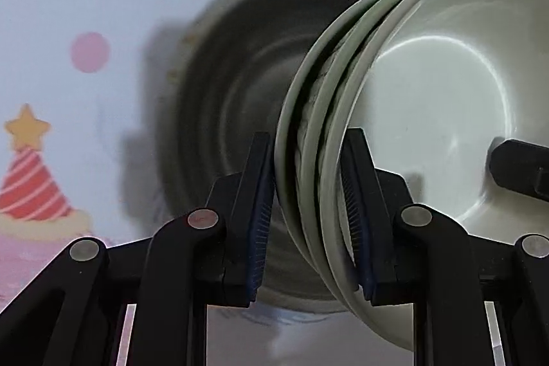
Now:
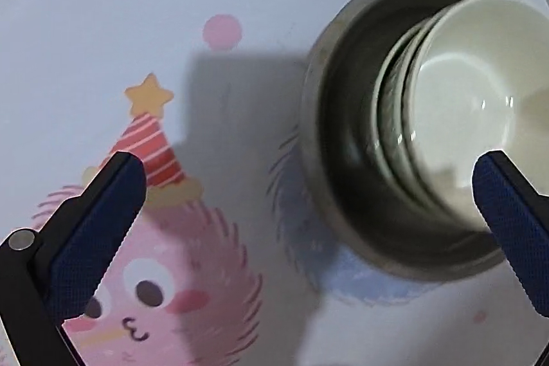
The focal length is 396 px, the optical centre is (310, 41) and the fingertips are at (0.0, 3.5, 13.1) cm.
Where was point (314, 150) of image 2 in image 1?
[175, 180]
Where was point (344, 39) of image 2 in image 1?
[199, 53]
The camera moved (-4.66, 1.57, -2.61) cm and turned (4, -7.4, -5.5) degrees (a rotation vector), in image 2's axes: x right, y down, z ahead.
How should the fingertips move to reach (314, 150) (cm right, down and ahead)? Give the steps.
In image 1: (175, 180)
Lens distortion: too large to triangulate
Depth by eye ≈ 18.6 cm
Right of the camera ≈ 0.2 cm
Down from the camera ≈ 5.3 cm
Offset = (right, down, depth) − fingertips = (0.2, 5.3, 18.6) − (0.0, 3.5, 13.1) = (0.2, 1.8, 5.5) cm
Between the fingers? no
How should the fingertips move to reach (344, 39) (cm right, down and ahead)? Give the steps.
In image 1: (199, 53)
Lens distortion: small
With the camera's turn undone = (199, 53) rotated by (-4, 7.4, 5.5) degrees = (250, 72)
Shift in x = 250 − 344 = -94 px
Pixels from centre = 250 − 310 = -60 px
Depth = (focal length × move right − pixels from centre × move ahead) / shift = (396 × (-4.66) − (-60) × (-2.61)) / (-94) = (-1845.36 − 156.6) / (-94) = -2001.96 / (-94) = 21.3 cm
Right of the camera = (x − centre x) × depth / focal length = (344 − 310) × 21.3 / 396 = 1.8 cm
Down from the camera = (y − centre y) × depth / focal length = (39 − 41) × 21.3 / 396 = -0.1 cm
Offset = (right, down, depth) − fingertips = (1.8, -0.1, 21.3) − (0.0, 3.5, 13.1) = (1.8, -3.6, 8.2) cm
Between the fingers? no
